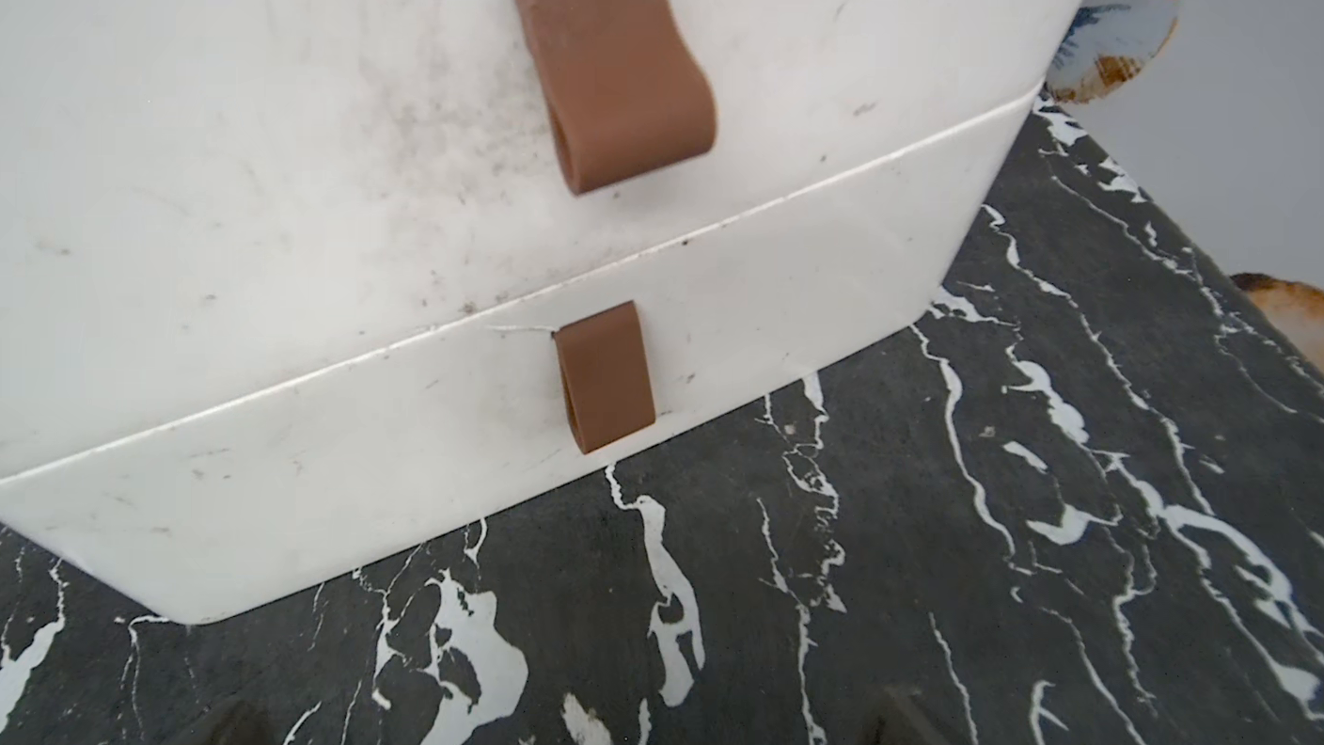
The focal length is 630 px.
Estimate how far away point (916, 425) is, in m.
0.191
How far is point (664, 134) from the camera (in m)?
0.085
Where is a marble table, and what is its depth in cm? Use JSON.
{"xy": [1062, 578], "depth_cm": 16.2}
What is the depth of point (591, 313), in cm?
14.4
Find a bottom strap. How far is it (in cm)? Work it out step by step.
Location: (605, 376)
Edge pixels: (563, 386), (648, 369)
Size in the image = √((648 − 563)² + (386 − 369)²) = 87 px
True size ≈ 2.2 cm
Depth = focal length × true size / size in the image = 630 × 2.2 / 87 = 15.9 cm
